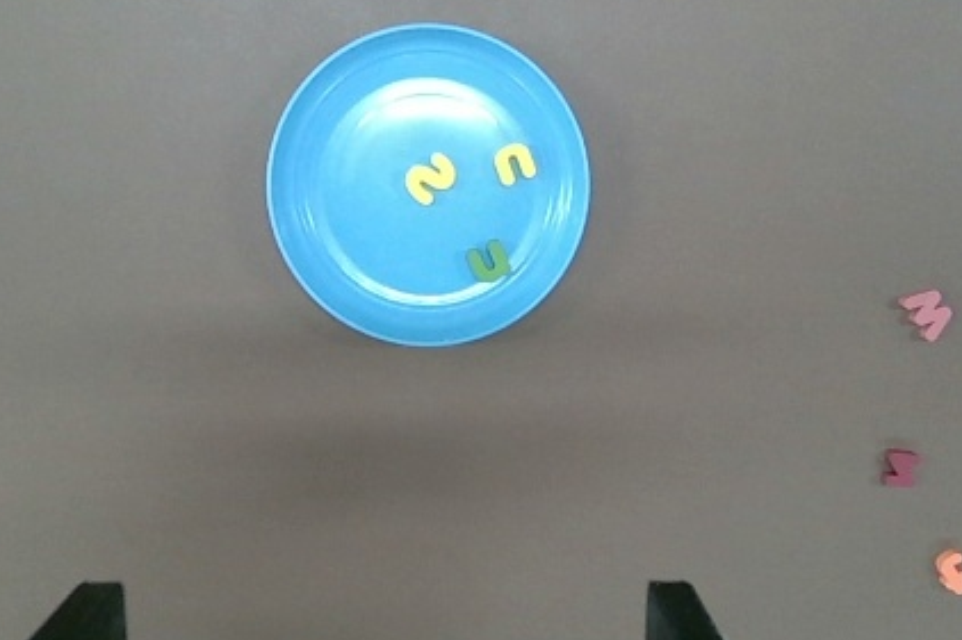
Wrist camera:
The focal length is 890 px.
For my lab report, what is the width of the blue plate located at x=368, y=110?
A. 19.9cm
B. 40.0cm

A. 19.9cm

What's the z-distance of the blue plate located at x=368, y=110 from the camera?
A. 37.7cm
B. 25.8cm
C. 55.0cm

C. 55.0cm

